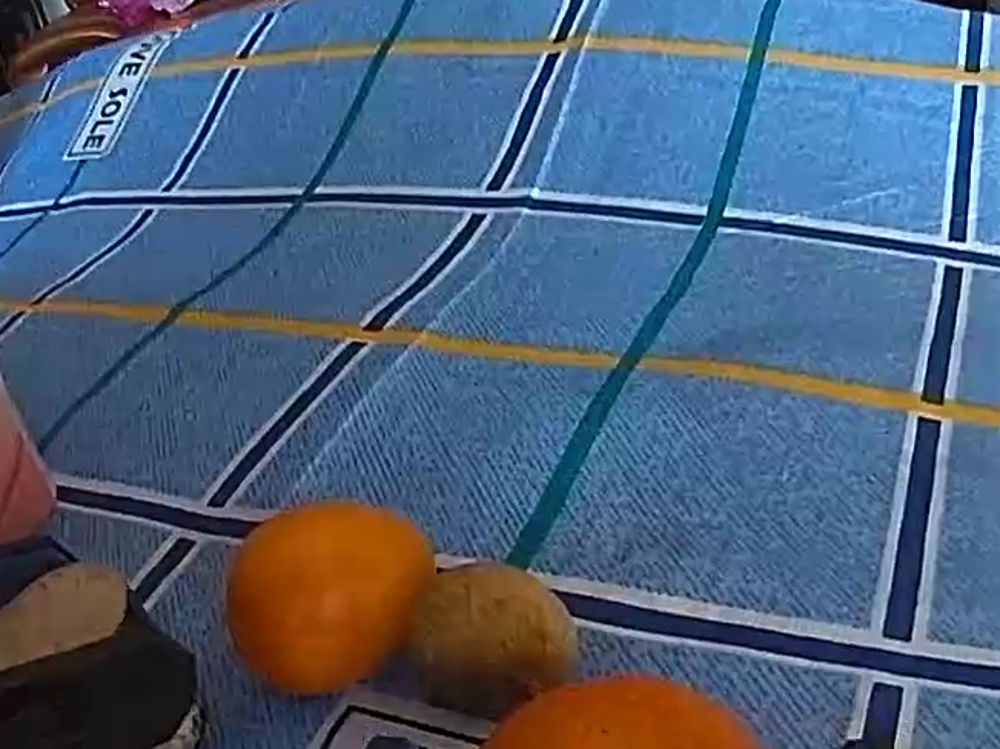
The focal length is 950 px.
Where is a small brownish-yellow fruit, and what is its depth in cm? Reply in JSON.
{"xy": [493, 634], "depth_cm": 15.7}
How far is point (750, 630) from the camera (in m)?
0.177
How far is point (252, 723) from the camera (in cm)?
16.5
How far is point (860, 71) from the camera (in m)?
0.302
